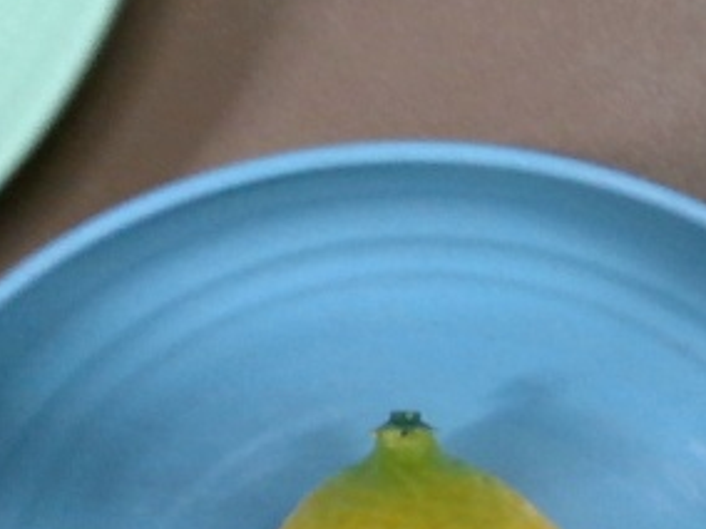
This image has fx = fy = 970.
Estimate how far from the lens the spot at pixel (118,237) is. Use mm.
Maybe 143 mm.
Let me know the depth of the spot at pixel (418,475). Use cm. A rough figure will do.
Maybe 12 cm.
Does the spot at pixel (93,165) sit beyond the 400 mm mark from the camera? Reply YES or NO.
NO.
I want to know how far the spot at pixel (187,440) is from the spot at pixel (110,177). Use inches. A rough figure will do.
They're about 2 in apart.
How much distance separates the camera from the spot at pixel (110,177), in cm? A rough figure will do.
Close to 17 cm.
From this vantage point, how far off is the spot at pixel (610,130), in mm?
It's about 153 mm away.
